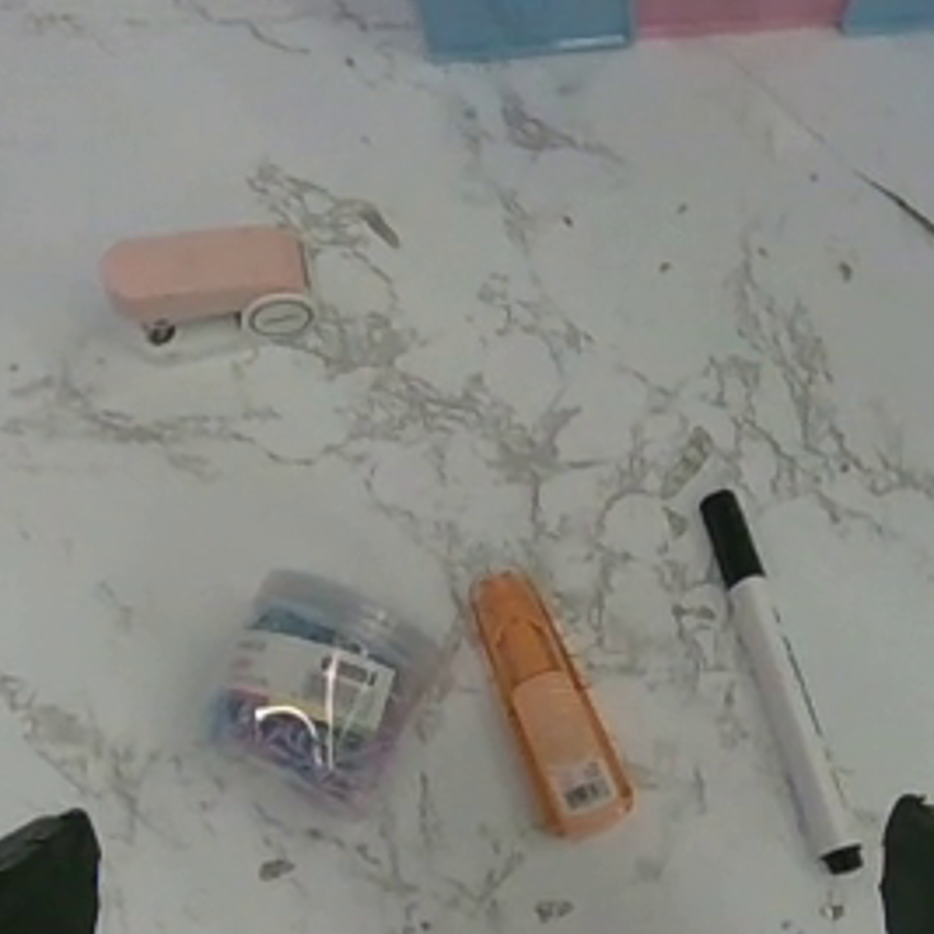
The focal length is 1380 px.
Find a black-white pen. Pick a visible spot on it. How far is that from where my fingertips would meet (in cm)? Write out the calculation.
Where the fingertips would meet: pixel (483, 841), depth ≈ 14.9 cm
Black-white pen: pixel (823, 820), depth ≈ 40.1 cm
Forward = object depth − fingertip depth = 40.1 − 14.9 = 25.2 cm
Right of the fingertips ≈ 9.7 cm
Down from the fingertips ≈ 2.5 cm
Straight-line distance = √(forward² + right² + down²) = √(25.2² + 9.7² + 2.5²) = 27.1 cm
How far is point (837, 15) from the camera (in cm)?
47.0
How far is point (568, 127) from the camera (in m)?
0.476
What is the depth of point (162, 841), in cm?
42.5
